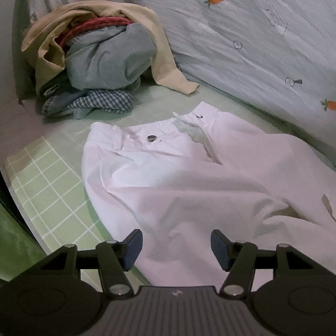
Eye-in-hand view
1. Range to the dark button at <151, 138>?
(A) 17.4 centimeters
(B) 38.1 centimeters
B
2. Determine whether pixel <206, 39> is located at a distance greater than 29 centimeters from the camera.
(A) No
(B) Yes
B
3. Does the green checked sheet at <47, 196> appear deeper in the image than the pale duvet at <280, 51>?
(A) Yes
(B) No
B
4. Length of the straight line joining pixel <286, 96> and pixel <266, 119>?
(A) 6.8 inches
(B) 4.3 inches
B
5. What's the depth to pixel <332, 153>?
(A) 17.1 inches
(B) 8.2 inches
A
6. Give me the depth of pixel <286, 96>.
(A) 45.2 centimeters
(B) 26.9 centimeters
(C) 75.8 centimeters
A
